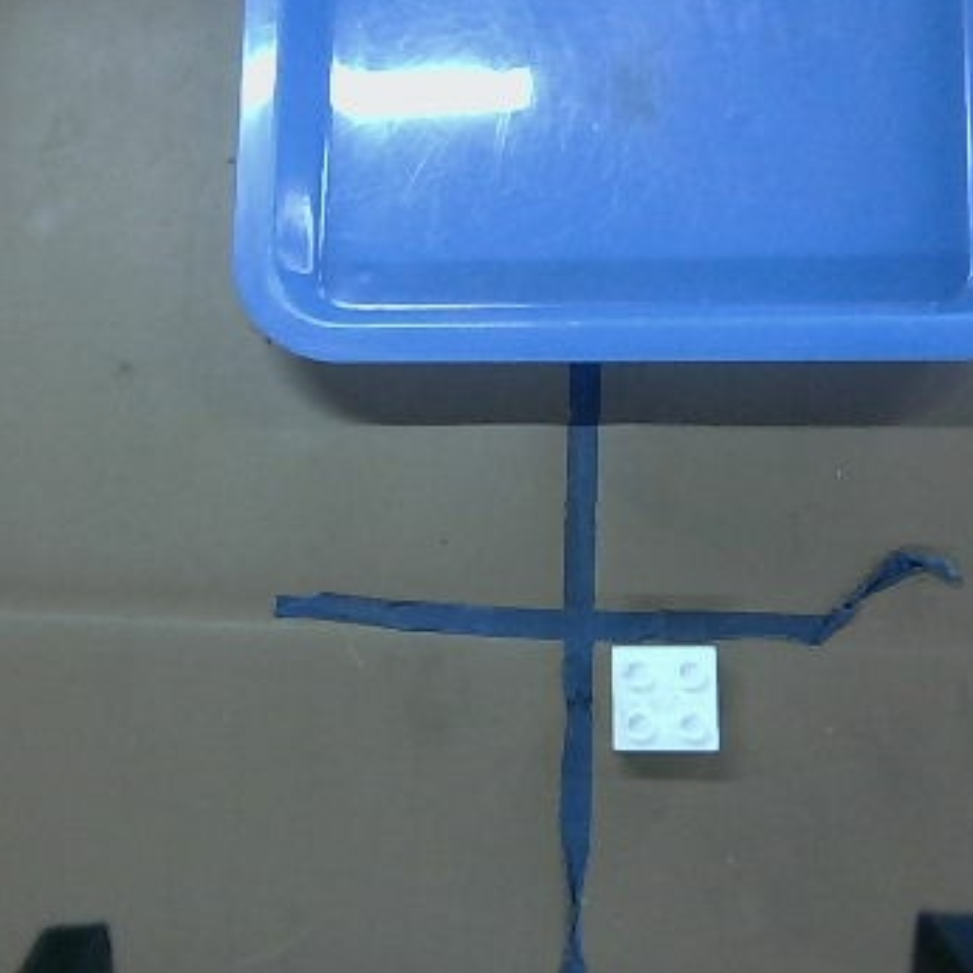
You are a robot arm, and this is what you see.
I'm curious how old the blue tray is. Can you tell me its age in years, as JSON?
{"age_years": null, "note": "can't tell from the photo"}
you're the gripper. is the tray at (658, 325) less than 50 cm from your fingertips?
Yes
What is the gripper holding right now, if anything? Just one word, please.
Nothing
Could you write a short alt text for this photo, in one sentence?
A white toy brick sits beside a cross of blue tape on a brown surface, near a shiny blue tray.
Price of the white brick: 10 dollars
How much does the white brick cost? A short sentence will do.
The white brick costs 10 dollars.
